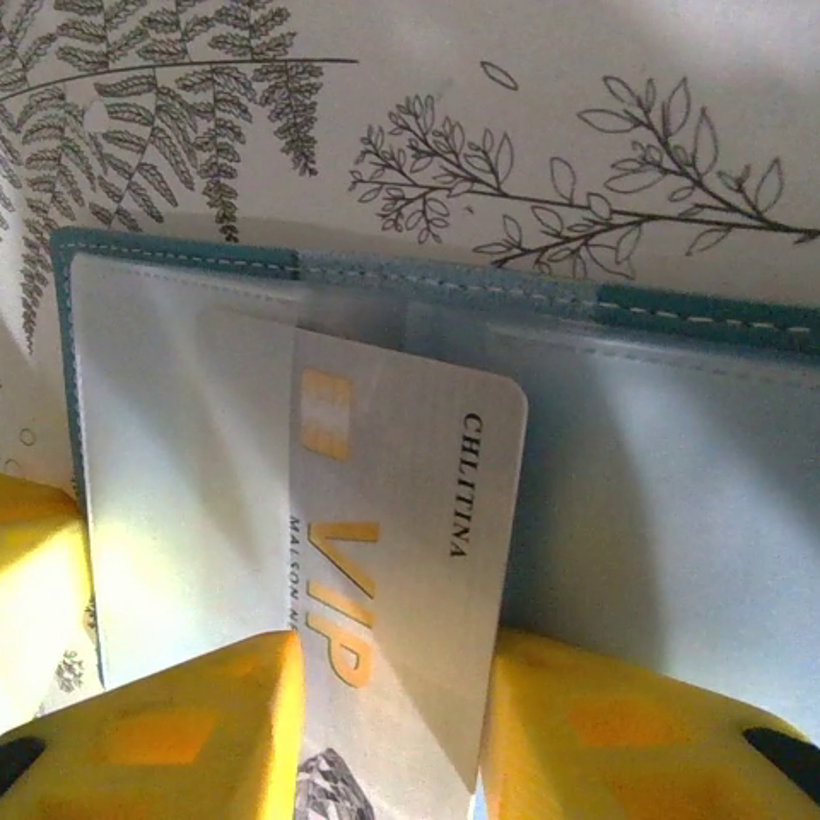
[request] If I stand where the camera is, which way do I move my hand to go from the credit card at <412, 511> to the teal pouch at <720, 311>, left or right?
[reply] Right
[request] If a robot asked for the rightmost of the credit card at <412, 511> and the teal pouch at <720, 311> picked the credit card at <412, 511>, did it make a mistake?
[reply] Yes
